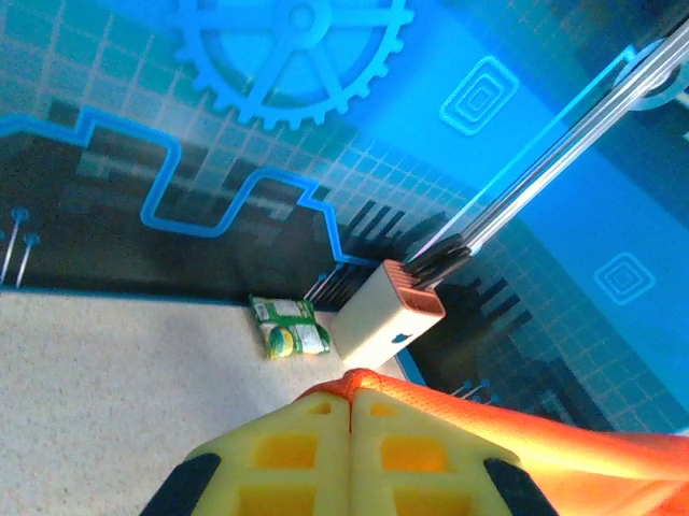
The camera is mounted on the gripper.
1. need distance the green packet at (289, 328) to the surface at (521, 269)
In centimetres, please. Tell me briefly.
Roughly 49.3 cm in a straight line.
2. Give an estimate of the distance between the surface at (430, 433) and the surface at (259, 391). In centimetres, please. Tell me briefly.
About 67.3 cm apart.
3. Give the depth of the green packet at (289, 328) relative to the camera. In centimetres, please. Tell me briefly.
That's 79.9 cm.
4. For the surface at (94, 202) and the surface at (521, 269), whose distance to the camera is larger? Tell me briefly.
It's the surface at (521, 269).
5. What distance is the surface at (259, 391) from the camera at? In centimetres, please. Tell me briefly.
69.5 cm.
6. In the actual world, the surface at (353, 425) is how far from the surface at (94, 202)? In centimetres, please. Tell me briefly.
Just about 57.3 cm.
